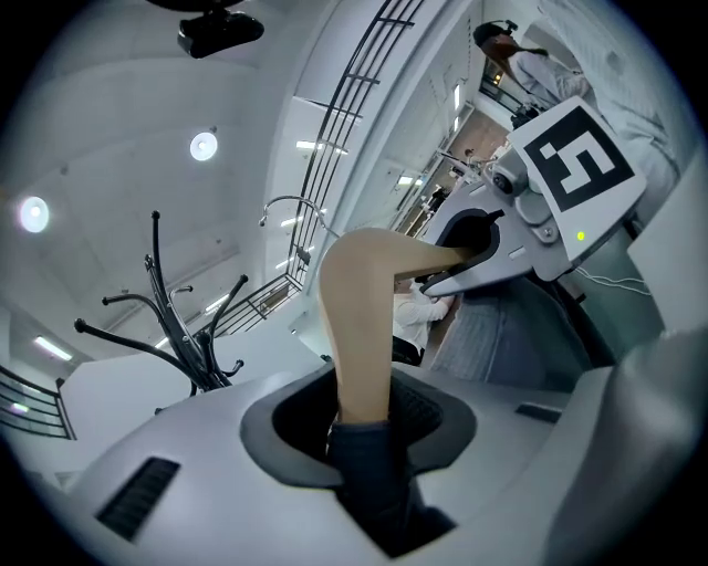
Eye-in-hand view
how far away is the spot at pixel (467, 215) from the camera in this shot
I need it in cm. About 12.1 cm.
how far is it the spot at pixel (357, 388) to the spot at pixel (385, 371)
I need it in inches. About 0.7 in.
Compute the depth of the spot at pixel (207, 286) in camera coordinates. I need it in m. About 4.555 m.
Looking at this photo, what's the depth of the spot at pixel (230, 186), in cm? About 324.0 cm.
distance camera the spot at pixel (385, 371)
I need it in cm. About 8.1 cm.
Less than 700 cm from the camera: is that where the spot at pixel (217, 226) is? Yes.
